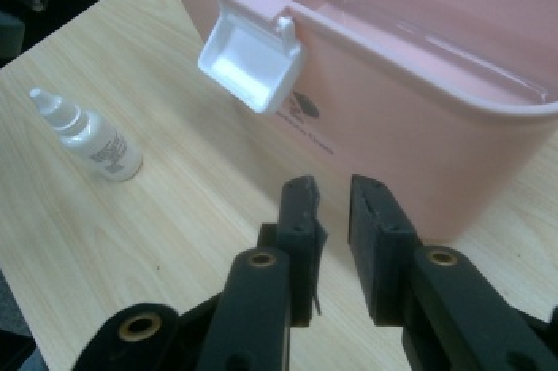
Looking at the picture, what's the actual width of the bottle? A rough figure will do. Don't use digits.
three centimetres
The length of the bottle is what? A rough figure will do. Don't use digits.
eight centimetres
Which has the larger distance to the camera, the bottle or the white latch?
the bottle
From the camera, how far is the box? A rough figure will do. Don't use digits.
nine centimetres
